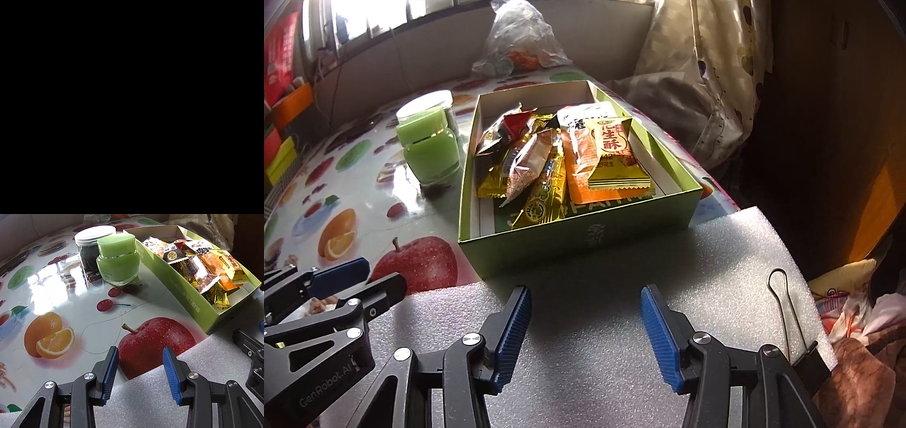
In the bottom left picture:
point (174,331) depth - 0.14 meters.
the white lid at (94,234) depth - 0.18 meters.
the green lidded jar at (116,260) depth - 0.15 meters.
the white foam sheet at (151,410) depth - 0.10 meters.
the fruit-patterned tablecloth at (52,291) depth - 0.19 meters.
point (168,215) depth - 0.60 meters.
